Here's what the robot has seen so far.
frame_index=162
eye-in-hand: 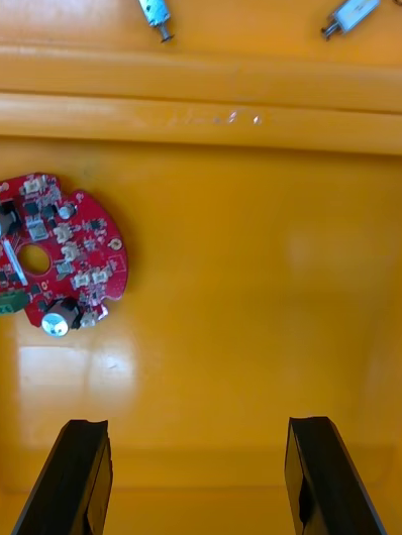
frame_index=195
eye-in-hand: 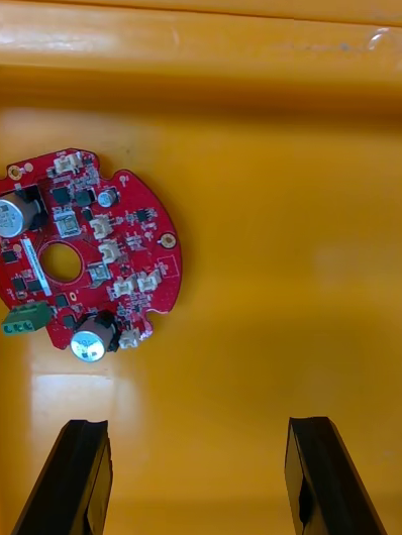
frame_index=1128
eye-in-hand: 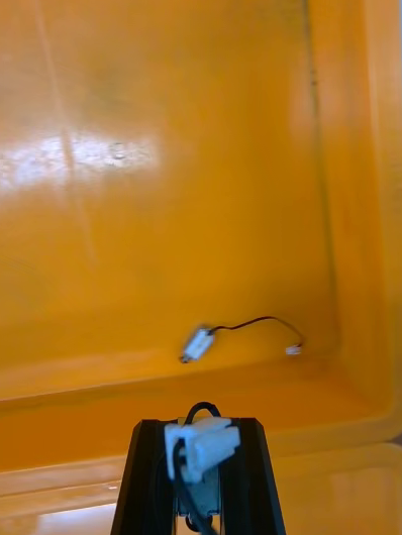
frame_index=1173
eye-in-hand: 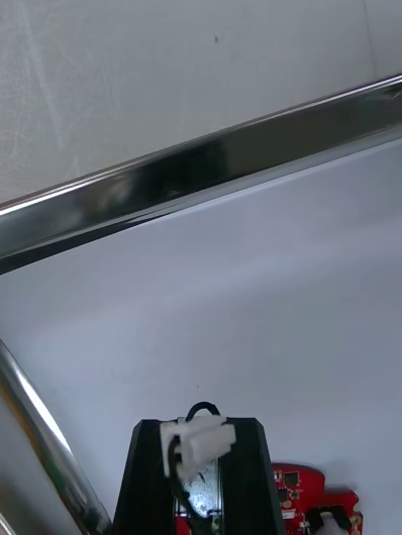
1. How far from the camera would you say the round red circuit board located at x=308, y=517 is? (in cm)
17.7 centimeters
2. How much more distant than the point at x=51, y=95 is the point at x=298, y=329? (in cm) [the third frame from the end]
4.7 centimeters
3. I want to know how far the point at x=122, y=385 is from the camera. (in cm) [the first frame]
27.3 centimeters
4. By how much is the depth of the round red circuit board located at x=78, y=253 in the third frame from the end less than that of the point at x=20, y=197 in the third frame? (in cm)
7.3 centimeters
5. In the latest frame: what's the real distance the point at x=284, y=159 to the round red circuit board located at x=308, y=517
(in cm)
16.0 centimeters
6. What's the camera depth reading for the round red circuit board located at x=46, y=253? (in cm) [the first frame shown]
21.9 centimeters
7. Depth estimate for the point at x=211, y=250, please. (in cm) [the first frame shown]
23.4 centimeters
